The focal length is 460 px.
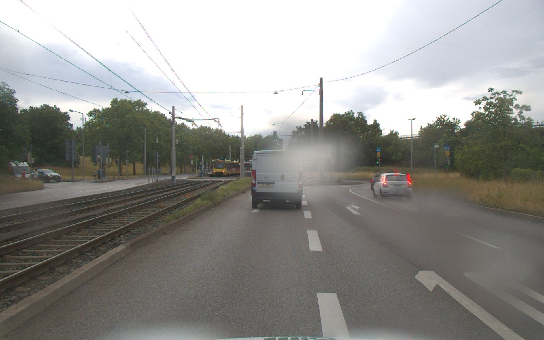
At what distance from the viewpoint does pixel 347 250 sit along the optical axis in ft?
29.2

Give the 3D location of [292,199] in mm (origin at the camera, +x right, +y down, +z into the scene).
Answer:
(595, 1165, 17129)

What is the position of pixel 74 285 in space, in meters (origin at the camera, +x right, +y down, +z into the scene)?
(-2.50, 1.40, 5.67)

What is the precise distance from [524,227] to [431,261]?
264 inches

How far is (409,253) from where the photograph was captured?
28.5ft

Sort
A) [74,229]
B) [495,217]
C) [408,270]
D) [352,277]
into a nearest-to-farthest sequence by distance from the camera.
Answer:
[352,277], [408,270], [74,229], [495,217]

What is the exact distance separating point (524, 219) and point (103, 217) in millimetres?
13970

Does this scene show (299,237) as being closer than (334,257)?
No

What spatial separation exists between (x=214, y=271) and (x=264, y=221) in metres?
6.93

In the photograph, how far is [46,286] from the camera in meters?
5.73

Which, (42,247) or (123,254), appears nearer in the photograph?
(123,254)

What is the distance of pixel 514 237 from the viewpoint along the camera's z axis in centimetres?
1097

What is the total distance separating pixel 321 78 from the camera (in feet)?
177

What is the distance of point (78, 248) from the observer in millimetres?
8524

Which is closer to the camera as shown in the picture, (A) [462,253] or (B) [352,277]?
(B) [352,277]

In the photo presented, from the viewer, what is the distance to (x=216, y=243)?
955 centimetres

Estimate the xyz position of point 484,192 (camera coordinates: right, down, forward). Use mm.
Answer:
(9803, 1141, 21515)

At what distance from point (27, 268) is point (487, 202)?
18.0m

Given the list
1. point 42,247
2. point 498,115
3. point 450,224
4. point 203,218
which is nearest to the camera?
point 42,247

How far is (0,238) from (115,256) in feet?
15.8

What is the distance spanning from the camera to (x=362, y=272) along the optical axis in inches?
276

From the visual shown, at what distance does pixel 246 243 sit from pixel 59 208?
12.7 metres

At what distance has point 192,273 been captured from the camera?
6.87 m
